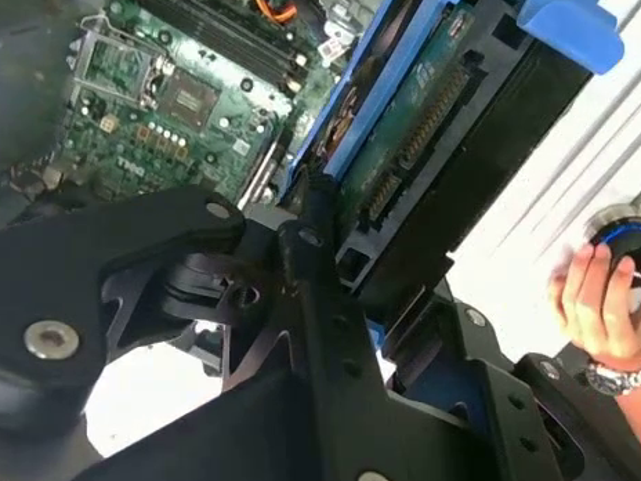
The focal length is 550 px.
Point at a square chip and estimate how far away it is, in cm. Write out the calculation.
Location: (187, 100)
Opposite edges: (164, 87), (211, 111)
Size in the image = √((211 - 164)² + (111 - 87)²) = 53 px
Actual size ≈ 4.4 cm
Depth = focal length × actual size / size in the image = 550 × 4.4 / 53 = 45.7 cm
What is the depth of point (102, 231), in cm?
8.7
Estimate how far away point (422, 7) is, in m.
0.138
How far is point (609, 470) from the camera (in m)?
0.095
